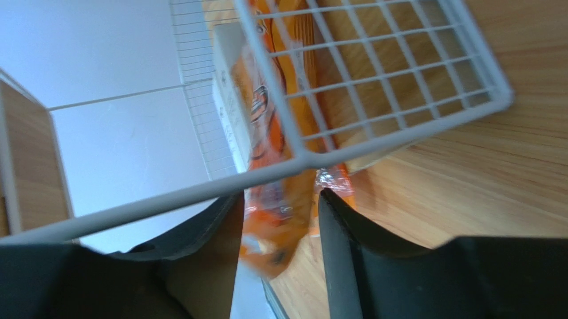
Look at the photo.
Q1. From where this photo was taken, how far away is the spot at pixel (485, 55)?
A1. Looks like 9.6 cm.

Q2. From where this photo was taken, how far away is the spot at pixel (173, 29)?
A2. Looks like 55.3 cm.

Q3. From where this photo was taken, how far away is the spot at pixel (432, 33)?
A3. Looks like 10.7 cm.

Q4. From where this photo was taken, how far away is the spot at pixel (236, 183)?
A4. Looks like 6.9 cm.

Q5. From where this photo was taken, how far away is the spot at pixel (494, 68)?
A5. Looks like 9.5 cm.

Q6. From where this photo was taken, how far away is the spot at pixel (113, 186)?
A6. Looks like 59.2 cm.

